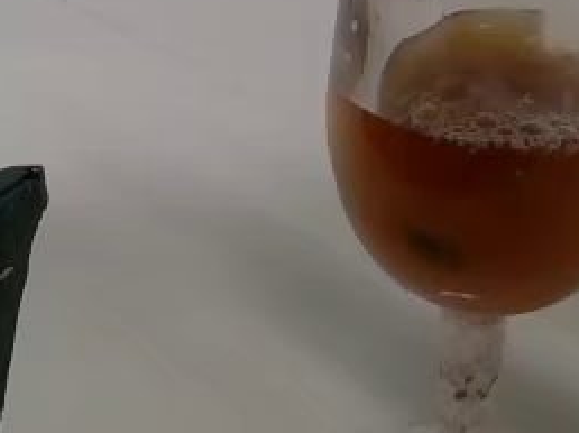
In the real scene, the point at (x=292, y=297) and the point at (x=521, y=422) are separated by 9 centimetres, point to point.
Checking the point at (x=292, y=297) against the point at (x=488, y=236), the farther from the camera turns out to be the point at (x=292, y=297).
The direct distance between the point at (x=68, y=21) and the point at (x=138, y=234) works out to 26 centimetres.
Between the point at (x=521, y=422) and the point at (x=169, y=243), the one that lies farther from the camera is the point at (x=169, y=243).
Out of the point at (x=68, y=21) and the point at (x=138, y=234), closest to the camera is the point at (x=138, y=234).
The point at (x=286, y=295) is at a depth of 33 centimetres.
